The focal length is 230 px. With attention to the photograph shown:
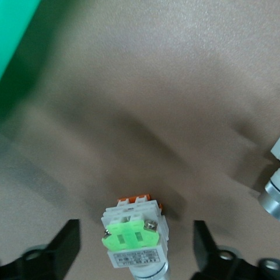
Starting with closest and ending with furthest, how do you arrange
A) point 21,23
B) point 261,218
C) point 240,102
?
point 21,23 → point 240,102 → point 261,218

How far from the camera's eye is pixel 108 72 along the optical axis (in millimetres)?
135

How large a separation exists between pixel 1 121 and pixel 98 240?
11.6 centimetres

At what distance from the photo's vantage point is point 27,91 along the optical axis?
146 mm

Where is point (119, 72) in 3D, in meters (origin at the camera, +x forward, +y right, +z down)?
(0.134, -0.012, -0.040)

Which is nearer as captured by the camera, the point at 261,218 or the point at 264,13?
the point at 264,13

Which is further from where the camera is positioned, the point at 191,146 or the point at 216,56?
the point at 191,146

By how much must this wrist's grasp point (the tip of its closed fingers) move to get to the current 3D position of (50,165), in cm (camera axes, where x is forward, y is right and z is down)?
(0.2, -6.2, -4.5)

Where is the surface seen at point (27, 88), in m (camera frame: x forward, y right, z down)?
(0.145, -0.071, -0.032)

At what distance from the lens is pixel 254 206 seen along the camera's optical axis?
0.495 feet

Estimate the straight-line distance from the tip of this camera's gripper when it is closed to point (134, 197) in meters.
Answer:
0.022

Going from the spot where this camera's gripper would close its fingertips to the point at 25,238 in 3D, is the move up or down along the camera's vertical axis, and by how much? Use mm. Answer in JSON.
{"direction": "down", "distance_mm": 21}

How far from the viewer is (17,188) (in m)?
0.178

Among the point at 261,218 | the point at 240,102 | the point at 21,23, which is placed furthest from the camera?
the point at 261,218

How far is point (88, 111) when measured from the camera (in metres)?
0.146

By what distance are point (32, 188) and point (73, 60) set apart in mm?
103

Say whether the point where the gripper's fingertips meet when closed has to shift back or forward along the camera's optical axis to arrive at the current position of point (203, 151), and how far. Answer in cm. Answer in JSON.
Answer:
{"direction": "back", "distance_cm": 2.0}

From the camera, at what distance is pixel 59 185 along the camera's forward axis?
0.561ft

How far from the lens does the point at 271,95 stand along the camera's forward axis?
4.91 inches

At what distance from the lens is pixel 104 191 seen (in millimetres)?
167

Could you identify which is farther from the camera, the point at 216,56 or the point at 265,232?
the point at 265,232

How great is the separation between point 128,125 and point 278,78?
9.1 centimetres

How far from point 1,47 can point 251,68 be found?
127 mm

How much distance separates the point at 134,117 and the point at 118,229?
0.074 metres

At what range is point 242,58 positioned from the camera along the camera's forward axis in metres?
0.121

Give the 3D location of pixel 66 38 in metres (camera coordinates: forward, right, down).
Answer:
(0.131, -0.042, -0.058)
